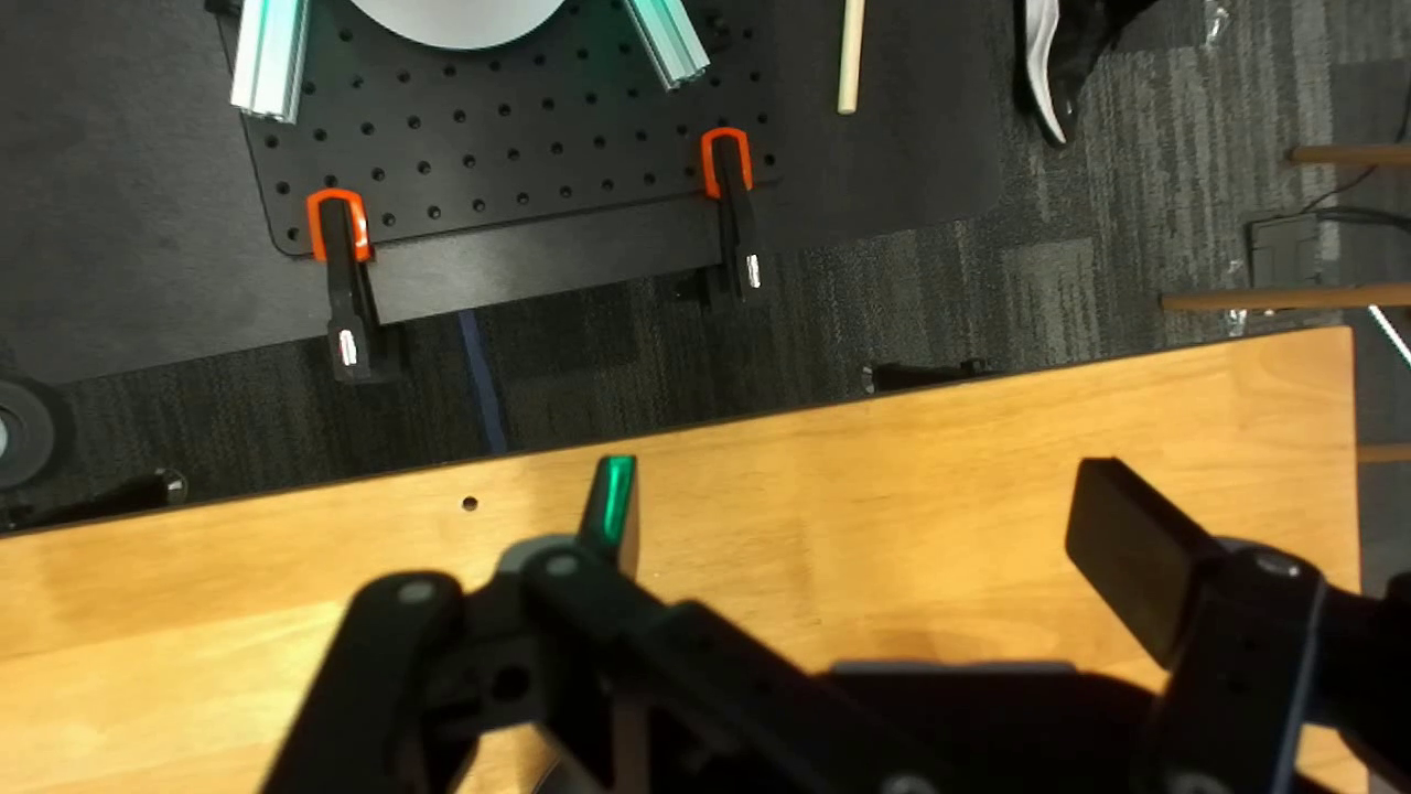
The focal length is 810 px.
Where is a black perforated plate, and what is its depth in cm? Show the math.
Location: (526, 130)
Endpoints: (248, 136), (771, 58)
Apparent size = √((771 - 248)² + (136 - 58)²) = 529 px
Real size ≈ 30.6 cm
Depth = focal length · real size / apparent size = 810 · 30.6 / 529 = 46.9 cm
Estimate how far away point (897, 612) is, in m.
0.546
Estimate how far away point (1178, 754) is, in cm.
7.2
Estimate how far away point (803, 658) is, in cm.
53.6
